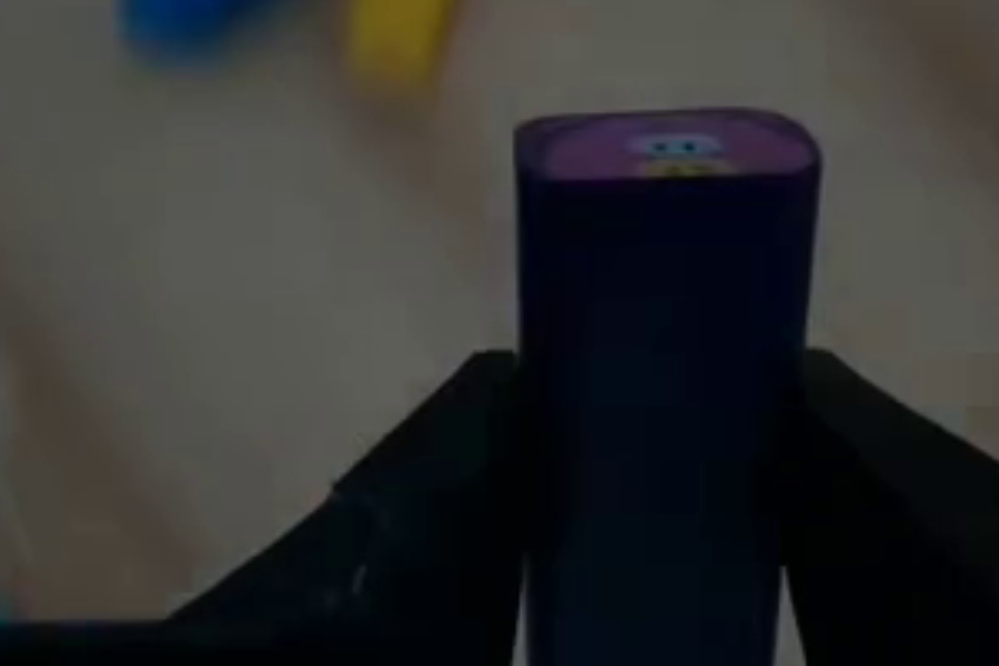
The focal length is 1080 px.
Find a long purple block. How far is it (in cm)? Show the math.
Position in the image: (661, 374)
Edge pixels: (537, 457), (780, 457)
Apparent size = 780 - 537 = 243 px
Physical size ~ 2.1 cm
Depth = focal length * physical size / apparent size = 1080 * 2.1 / 243 = 9.3 cm
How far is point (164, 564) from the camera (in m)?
0.30
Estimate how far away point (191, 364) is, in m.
0.30
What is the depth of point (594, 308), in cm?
8.9
